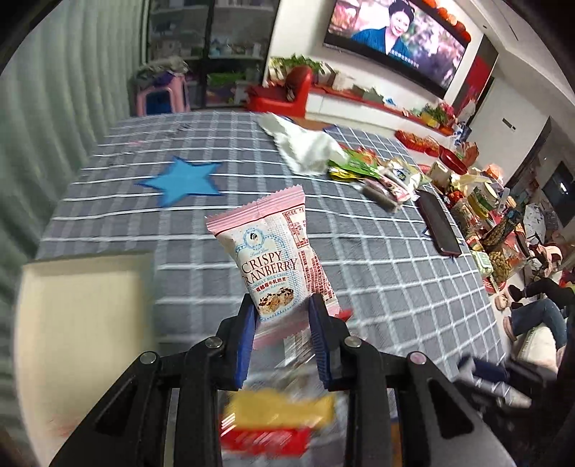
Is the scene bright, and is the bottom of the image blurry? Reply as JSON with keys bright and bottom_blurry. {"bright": true, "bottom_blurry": true}
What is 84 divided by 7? It's 12
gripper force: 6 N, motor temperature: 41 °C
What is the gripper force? 6 N
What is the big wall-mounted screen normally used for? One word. Viewing
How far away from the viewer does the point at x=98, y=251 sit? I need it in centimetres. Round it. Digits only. 20
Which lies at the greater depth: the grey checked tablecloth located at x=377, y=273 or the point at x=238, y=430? grey checked tablecloth located at x=377, y=273
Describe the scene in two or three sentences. A black gripper holds a pink and white snack packet above a table with a grey checked cloth. A blue star, a pale bin and a pile of assorted items are on or beside the table. Behind it are a red chair, some plants and a large screen on the wall.
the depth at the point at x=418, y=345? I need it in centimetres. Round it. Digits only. 21
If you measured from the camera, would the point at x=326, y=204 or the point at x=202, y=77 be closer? point at x=326, y=204
